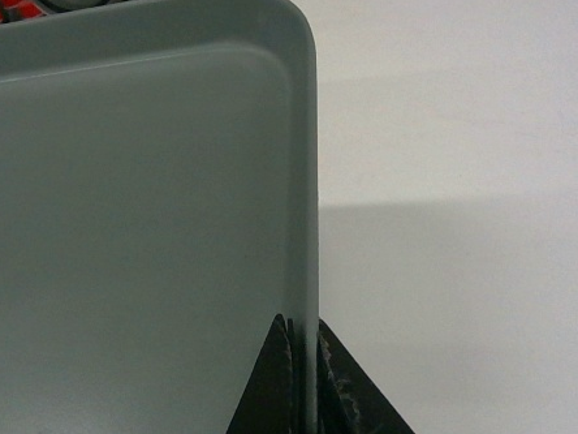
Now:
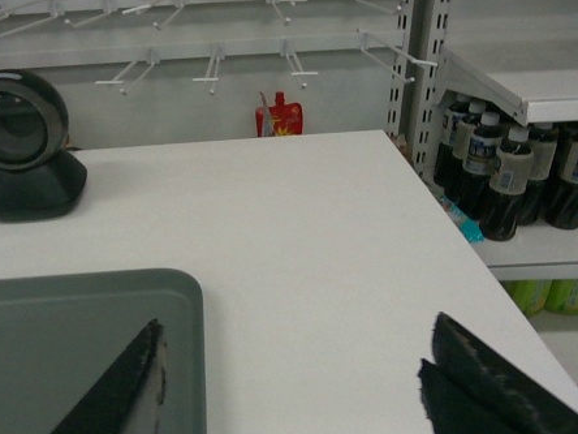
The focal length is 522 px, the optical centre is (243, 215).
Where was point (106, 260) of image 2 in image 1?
hidden
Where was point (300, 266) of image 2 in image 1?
[456, 111]
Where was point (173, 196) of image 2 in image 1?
hidden
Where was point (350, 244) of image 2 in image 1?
[526, 78]
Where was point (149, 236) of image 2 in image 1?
hidden
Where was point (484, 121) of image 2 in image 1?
out of view
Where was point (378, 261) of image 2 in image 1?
[571, 96]
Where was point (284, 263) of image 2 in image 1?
[433, 109]
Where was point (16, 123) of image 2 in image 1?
out of view
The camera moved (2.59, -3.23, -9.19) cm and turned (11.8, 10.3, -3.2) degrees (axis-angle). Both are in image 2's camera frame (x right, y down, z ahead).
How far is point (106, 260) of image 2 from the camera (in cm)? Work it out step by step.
In image 1: hidden, so can't triangulate
Depth by eye ≈ 45.3 cm
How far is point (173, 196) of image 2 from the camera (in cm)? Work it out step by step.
In image 1: hidden, so can't triangulate
Depth by eye ≈ 54.4 cm
